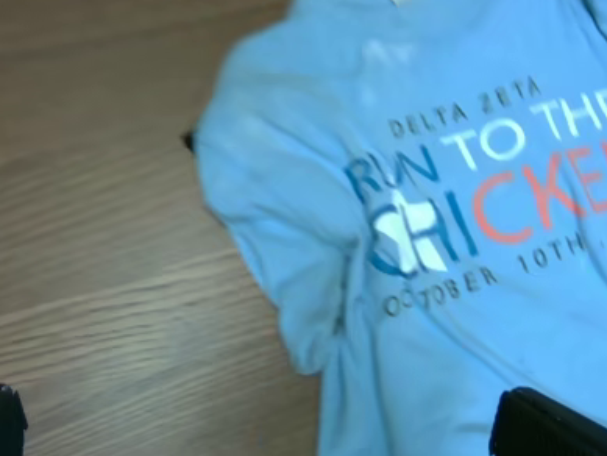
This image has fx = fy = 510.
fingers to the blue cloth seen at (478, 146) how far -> 39.0 cm
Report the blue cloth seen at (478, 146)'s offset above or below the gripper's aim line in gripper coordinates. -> down 4.2 cm
